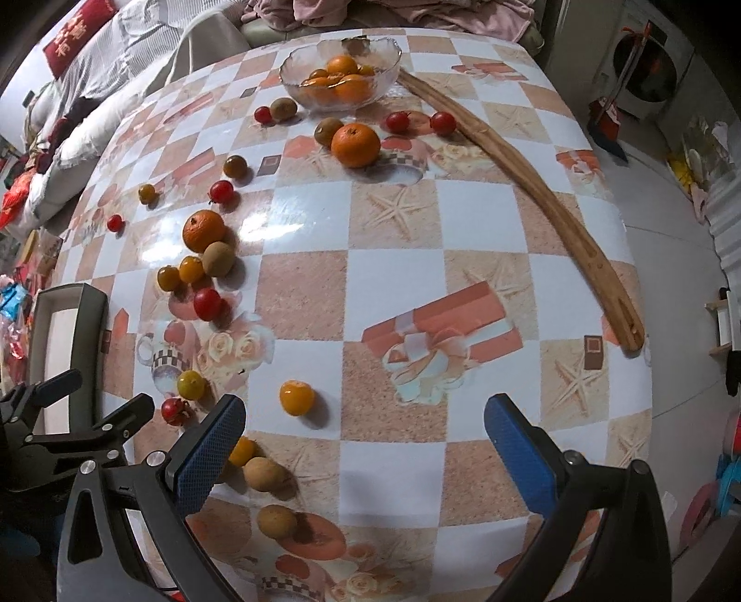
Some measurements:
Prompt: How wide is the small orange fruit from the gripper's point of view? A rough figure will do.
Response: About 0.02 meters.

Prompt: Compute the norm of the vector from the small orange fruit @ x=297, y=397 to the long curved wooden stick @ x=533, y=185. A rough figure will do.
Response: About 0.23 meters.

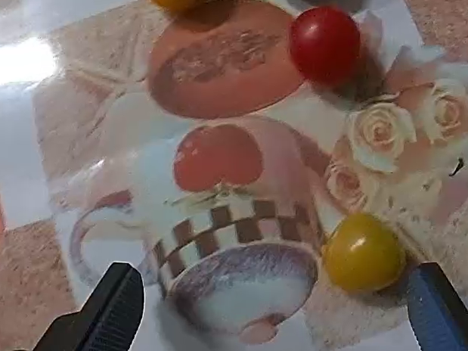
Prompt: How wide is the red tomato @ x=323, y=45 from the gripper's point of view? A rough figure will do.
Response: About 0.02 meters.

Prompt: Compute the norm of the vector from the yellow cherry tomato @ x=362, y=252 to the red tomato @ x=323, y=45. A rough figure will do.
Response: About 0.06 meters.

